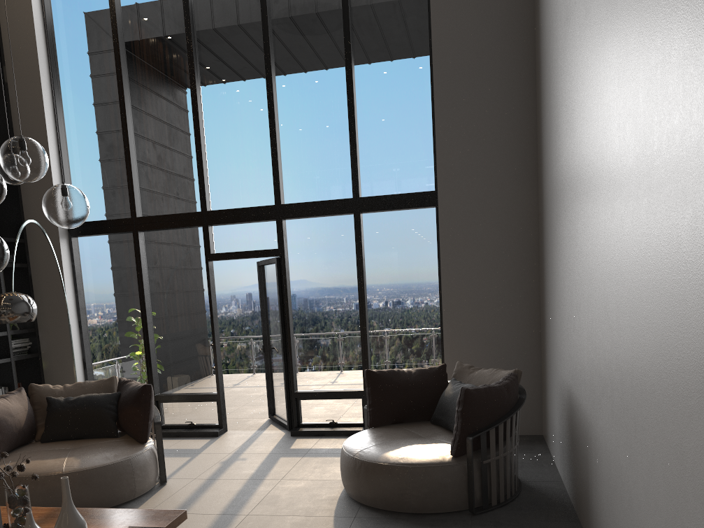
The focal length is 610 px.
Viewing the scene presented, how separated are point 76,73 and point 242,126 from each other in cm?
209

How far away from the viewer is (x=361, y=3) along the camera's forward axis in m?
6.74

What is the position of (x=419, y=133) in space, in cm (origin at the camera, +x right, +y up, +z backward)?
(70, 132, -659)

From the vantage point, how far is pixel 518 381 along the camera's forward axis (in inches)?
178

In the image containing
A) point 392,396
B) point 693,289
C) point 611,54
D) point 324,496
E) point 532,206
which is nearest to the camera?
point 693,289

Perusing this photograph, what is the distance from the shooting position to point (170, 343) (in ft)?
23.3

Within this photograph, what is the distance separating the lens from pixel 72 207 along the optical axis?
3322 millimetres

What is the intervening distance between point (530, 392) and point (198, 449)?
347cm

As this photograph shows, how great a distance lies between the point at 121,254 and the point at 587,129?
5488 mm

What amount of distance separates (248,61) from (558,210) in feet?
12.8

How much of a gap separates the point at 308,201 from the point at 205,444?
2854 millimetres

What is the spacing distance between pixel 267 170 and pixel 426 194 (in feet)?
5.78

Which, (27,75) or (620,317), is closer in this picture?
(620,317)

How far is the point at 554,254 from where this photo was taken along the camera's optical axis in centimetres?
496

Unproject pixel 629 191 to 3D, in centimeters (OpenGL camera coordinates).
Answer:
(112, 29, -256)

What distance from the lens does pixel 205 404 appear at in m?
6.98

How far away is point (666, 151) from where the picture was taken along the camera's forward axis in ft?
6.82

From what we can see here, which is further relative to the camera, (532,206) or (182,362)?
(182,362)

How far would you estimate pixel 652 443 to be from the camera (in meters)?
2.19

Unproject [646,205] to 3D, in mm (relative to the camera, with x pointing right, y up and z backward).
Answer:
(1079, 208, -2311)

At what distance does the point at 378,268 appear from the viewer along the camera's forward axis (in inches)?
261

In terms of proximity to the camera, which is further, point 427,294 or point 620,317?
point 427,294

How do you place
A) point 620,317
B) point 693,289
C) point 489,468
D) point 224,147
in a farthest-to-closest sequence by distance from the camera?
point 224,147 → point 489,468 → point 620,317 → point 693,289
